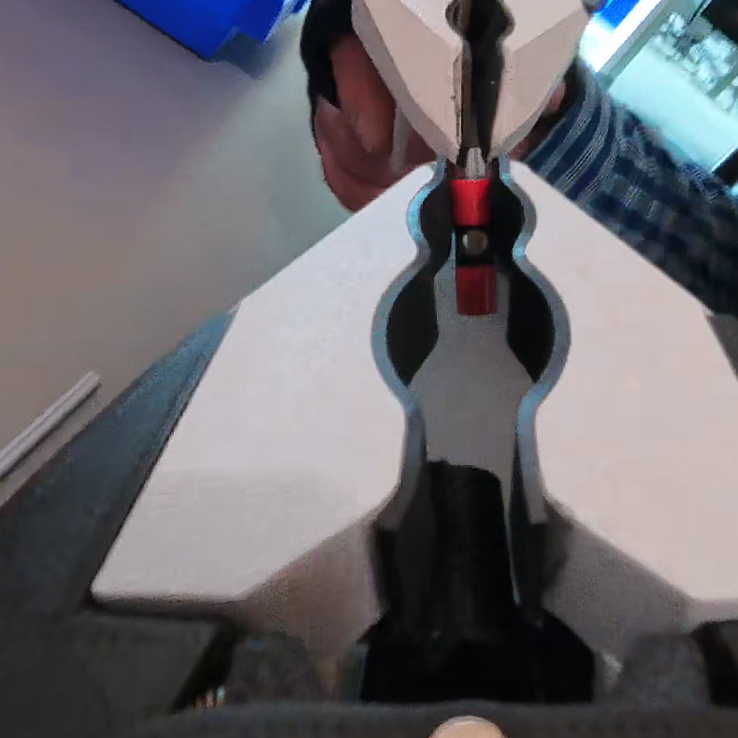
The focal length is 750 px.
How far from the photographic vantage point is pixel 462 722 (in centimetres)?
5.6

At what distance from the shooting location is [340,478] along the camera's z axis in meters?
0.077

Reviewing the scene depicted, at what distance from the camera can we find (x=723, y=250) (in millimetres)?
370

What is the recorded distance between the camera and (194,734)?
5.8 centimetres

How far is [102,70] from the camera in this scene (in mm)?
317

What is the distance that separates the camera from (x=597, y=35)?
437.1 centimetres

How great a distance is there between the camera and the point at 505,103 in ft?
0.497
